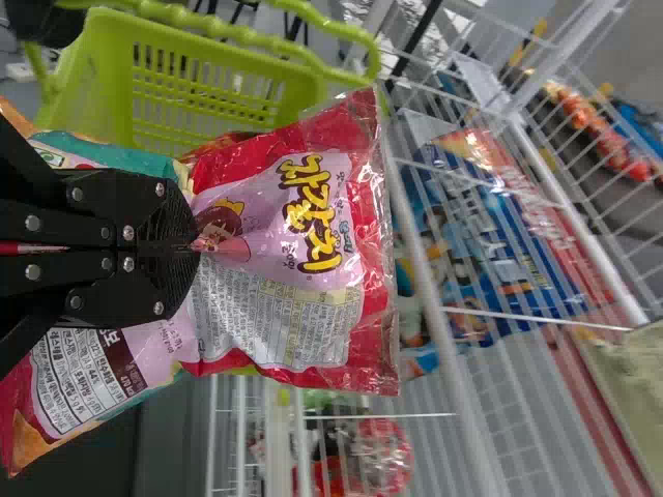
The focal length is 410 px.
Ranking the spot at pixel [622, 168] and the spot at pixel [387, 384] by depth, the farther comes out as the spot at pixel [622, 168].
Ranking the spot at pixel [649, 93] and the spot at pixel [390, 367] by depth, the farther comes out as the spot at pixel [649, 93].
Ranking the spot at pixel [616, 76] and the spot at pixel [181, 254] by depth, the farther comes out as the spot at pixel [616, 76].
The 3D distance between the spot at pixel [616, 76] and the spot at pixel [390, 367] comes to 201.7 centimetres.
